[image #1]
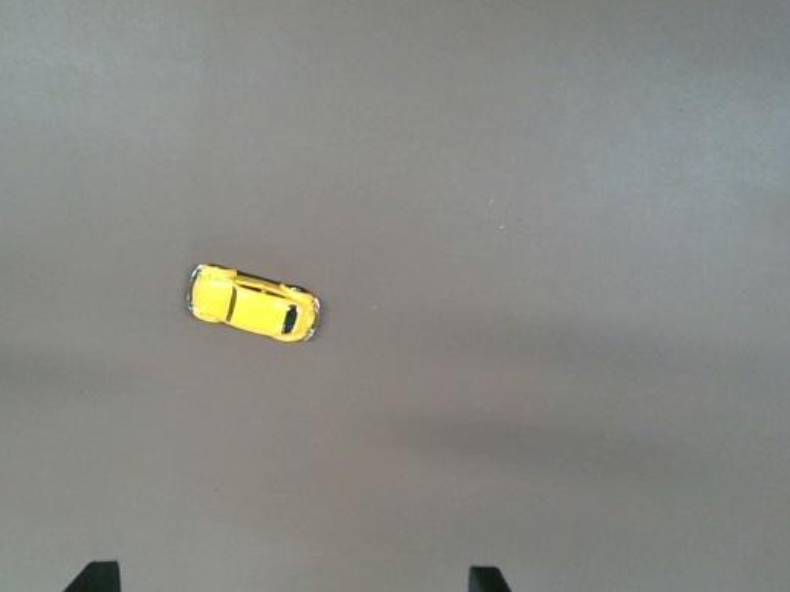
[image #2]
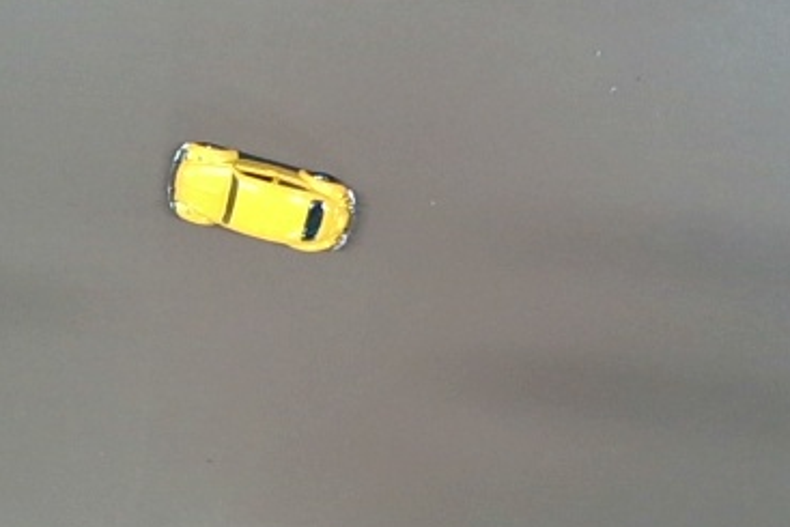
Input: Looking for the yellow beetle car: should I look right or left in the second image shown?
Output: left
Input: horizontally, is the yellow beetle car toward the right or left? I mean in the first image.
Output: left
